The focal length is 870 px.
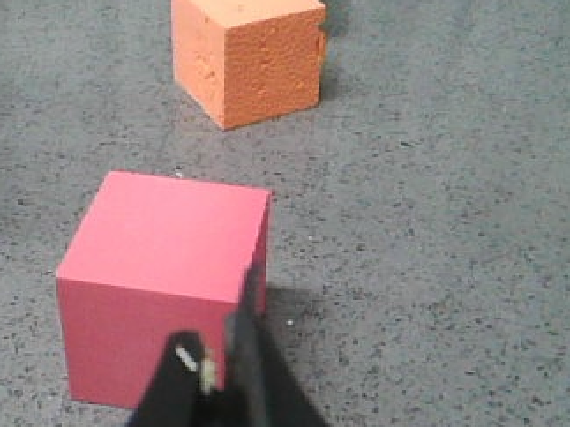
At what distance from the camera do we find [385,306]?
0.36 metres

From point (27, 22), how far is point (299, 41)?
0.682 ft

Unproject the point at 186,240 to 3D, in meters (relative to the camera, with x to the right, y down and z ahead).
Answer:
(-0.033, 0.009, 0.294)

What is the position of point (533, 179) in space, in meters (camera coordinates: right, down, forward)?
(0.120, -0.017, 0.436)

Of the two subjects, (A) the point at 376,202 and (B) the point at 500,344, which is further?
(A) the point at 376,202

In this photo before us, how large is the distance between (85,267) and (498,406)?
15.5cm

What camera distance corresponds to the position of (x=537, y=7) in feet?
1.95

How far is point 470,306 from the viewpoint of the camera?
36.3 centimetres

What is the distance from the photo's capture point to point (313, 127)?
46.4 cm

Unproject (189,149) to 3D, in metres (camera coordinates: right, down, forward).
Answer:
(-0.049, -0.033, 0.444)

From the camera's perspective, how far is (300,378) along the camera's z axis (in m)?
0.33

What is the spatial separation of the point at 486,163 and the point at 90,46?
0.816 ft

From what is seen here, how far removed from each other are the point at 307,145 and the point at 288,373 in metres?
0.35

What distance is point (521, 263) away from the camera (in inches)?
15.18

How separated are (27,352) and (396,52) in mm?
307

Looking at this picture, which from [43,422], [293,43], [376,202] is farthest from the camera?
[293,43]

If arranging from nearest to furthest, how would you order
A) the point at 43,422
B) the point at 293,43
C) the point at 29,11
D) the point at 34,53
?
the point at 43,422 < the point at 293,43 < the point at 34,53 < the point at 29,11

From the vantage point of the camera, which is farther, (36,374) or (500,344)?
(500,344)

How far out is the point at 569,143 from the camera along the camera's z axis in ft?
1.52

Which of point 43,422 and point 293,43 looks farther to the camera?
point 293,43

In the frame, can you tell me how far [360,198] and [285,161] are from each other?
46 millimetres

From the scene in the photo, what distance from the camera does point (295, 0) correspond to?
44.8cm

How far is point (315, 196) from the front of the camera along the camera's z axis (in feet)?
1.37
